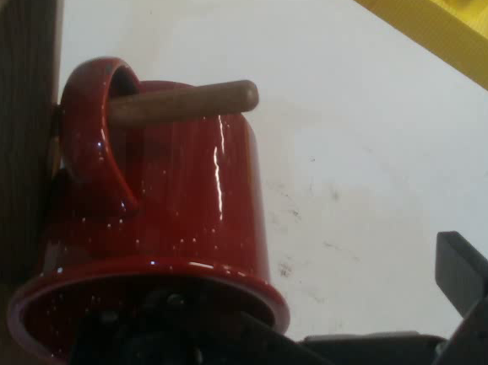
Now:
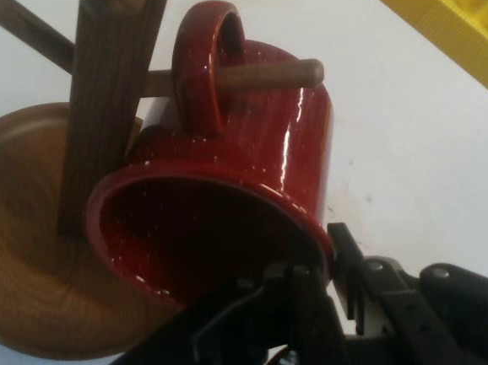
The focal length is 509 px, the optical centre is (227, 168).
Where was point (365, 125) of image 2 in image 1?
[324, 117]
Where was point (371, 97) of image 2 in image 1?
[329, 87]
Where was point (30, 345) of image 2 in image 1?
out of view
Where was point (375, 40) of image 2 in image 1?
[327, 27]
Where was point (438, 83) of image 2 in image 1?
[398, 65]
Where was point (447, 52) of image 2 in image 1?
[409, 29]
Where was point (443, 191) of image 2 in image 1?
[413, 178]
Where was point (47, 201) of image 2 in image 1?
out of view
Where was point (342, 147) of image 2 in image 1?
[302, 145]
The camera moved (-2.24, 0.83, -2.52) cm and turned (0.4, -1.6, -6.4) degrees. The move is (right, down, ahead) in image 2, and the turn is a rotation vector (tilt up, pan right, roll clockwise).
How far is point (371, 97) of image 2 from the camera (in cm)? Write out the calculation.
Match in image 1: (329, 87)
Lens distortion: small
Without the rotation = (329, 87) rotated by (-0.4, 1.6, 6.4) degrees = (352, 103)
Disparity in x = 352 − 371 = -19 px
Pixels from centre = 352 − 227 = 125 px
Depth = (focal length × move right − pixels from centre × move ahead) / disparity = (509 × (-2.24) − 125 × (-2.52)) / (-19) = (-1140.16 − (-315)) / (-19) = -825.16 / (-19) = 43.4 cm
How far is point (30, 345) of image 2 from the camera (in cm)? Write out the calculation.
Match in image 1: out of view, so can't triangulate
Depth by eye ≈ 24.4 cm
